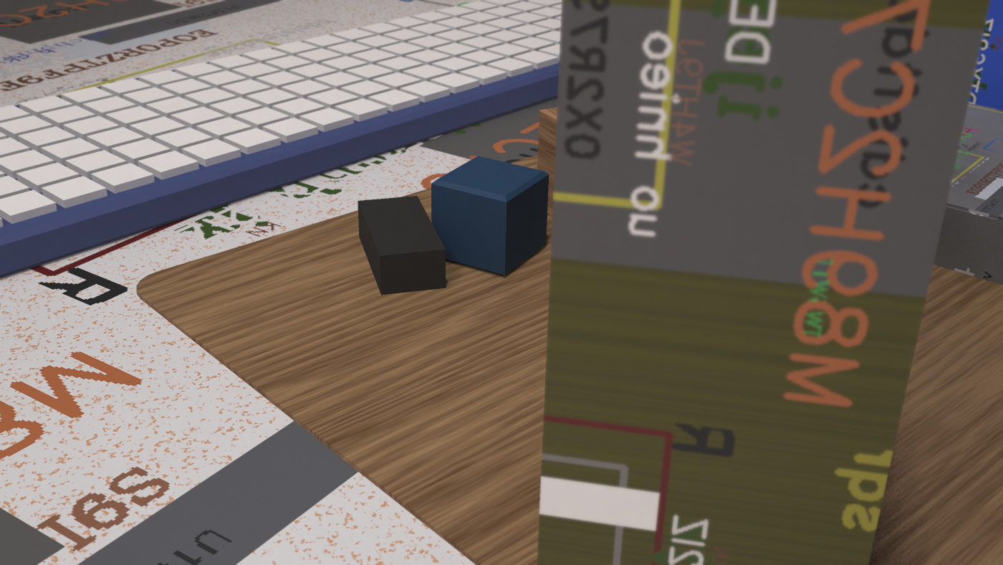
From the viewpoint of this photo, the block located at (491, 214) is 0.368 m away.
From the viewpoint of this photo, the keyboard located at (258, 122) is 0.465 m away.
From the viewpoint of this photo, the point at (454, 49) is 0.570 m away.
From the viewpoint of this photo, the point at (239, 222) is 0.416 m away.
